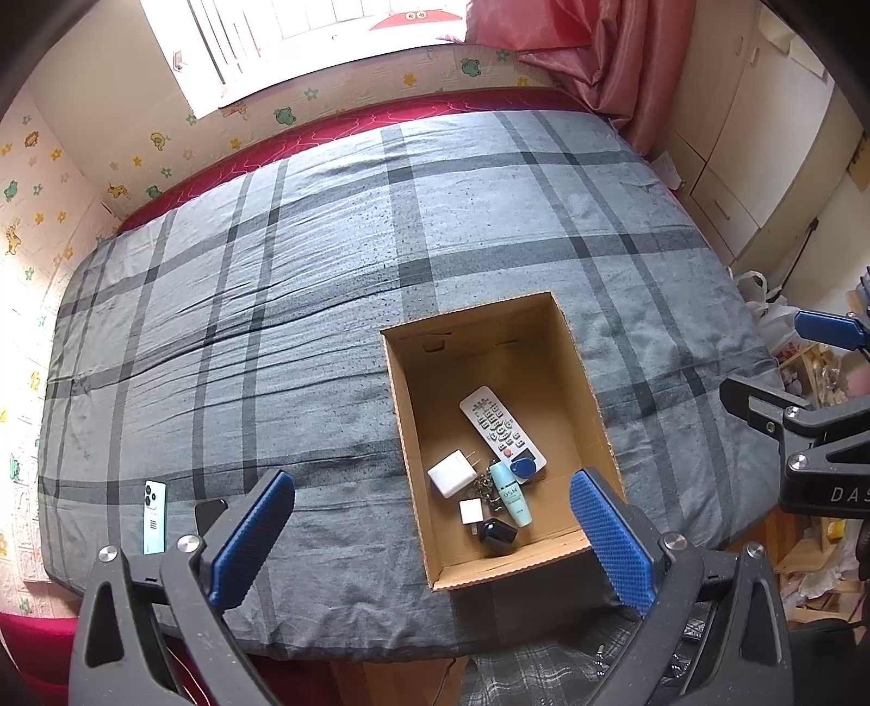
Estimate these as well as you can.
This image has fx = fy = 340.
### If the phone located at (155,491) tows the white remote control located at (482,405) behind it, which way is the pair heading in the image, left or right?
left

### If you numbered the white remote control and the phone from left to right, which would get number 1: the white remote control or the phone?
the phone

